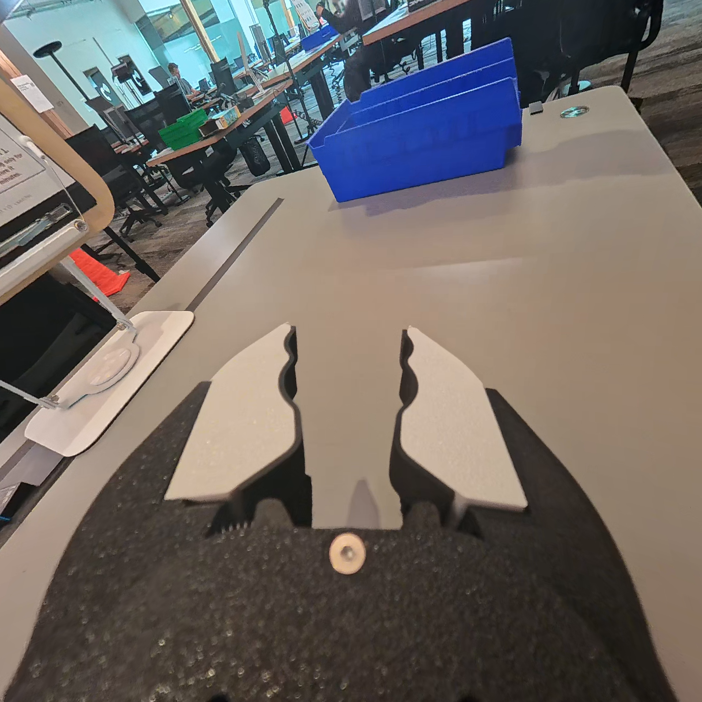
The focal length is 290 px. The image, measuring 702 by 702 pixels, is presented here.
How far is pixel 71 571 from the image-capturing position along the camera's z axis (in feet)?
0.16

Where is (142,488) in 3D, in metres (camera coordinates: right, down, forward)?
(-0.044, 0.029, 0.062)

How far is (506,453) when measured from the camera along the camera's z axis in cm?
7.2

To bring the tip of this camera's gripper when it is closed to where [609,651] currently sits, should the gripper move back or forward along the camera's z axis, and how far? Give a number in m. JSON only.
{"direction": "back", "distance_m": 0.101}

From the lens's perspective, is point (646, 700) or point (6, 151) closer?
point (646, 700)

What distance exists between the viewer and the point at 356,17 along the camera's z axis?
289.8 centimetres

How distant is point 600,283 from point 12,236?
0.56m

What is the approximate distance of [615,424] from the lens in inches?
7.13

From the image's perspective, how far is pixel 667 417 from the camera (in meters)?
0.17

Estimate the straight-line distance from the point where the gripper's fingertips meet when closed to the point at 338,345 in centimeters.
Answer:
16.1

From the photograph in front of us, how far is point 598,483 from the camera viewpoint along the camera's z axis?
166 mm

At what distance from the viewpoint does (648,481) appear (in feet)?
0.52

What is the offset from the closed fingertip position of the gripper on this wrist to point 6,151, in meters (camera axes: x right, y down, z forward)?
(-0.348, -0.192, 0.155)

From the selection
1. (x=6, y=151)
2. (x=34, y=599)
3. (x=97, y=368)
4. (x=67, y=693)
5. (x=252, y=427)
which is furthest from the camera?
(x=97, y=368)

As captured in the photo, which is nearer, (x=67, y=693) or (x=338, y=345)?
(x=67, y=693)

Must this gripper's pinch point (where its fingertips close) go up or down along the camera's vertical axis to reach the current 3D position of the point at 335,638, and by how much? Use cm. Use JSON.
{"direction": "down", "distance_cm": 5.0}

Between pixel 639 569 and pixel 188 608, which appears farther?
pixel 639 569

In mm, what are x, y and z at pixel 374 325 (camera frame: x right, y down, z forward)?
(25, -27, 304)

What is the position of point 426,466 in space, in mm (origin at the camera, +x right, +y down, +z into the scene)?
(17, 27, 68)

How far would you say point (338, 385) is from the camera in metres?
0.27

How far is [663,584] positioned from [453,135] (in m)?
0.47

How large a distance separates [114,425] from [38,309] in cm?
93.0

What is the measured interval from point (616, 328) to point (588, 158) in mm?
281

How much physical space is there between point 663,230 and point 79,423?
64.4 cm

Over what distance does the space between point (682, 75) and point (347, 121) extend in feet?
9.03

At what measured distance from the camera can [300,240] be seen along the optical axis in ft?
1.59

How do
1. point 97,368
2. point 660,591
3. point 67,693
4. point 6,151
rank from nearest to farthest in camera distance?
1. point 67,693
2. point 660,591
3. point 6,151
4. point 97,368
